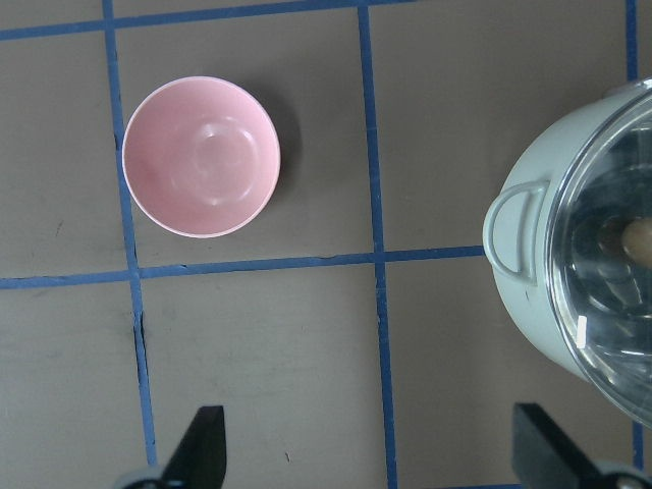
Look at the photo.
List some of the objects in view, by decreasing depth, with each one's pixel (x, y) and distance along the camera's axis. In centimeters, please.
pink bowl: [201, 157]; 44.3 cm
white pot: [524, 235]; 33.7 cm

